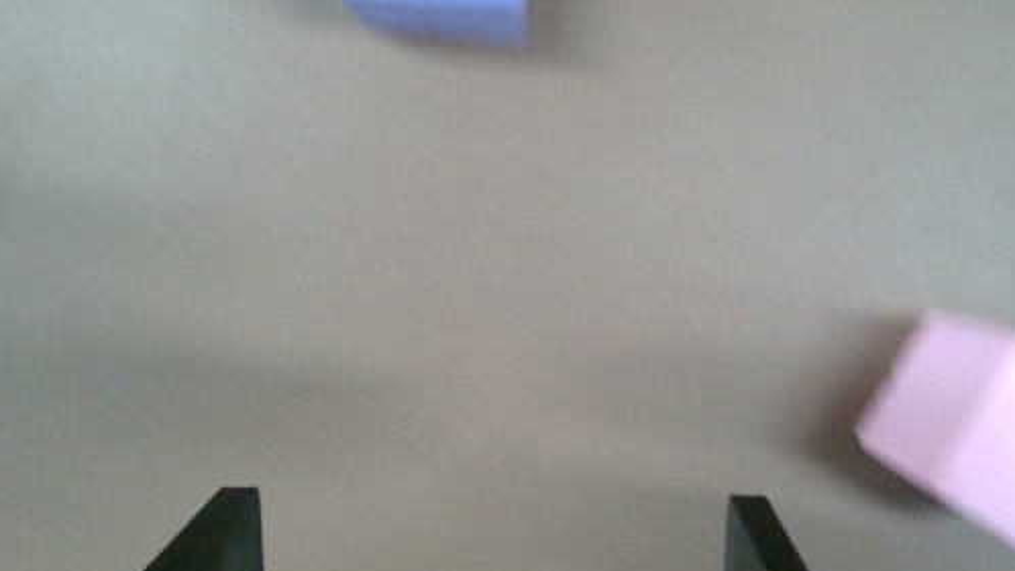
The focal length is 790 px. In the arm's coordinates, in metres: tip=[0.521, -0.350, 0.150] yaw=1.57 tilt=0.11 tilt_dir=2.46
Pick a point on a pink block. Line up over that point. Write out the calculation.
Pink block: pixel (983, 419)
Where the gripper would land: (494, 386)
Error right in the picture ≈ 0.168 m
Error up in the picture ≈ -0.005 m
Picture right, in the arm's axes = (cos(yaw), sin(yaw)) = (cos(1.57), sin(1.57)) = (0.001, 1.000)
Picture up, in the arm's axes = (-sin(yaw), cos(yaw)) = (-1.000, 0.001)
Move = error right × picture right + error up × picture up = 0.168 × (0.001, 1.000) + (-0.005) × (-1.000, 0.001) = (0.005, 0.168) m
New position = tip + move = (0.521, -0.350) + (0.005, 0.168) = (0.526, -0.182) m
Distance to move = √(0.005² + 0.168²) = 0.168 m
Lined up already (within 0.02 m)? 0.168 ≥ 0.02, so no
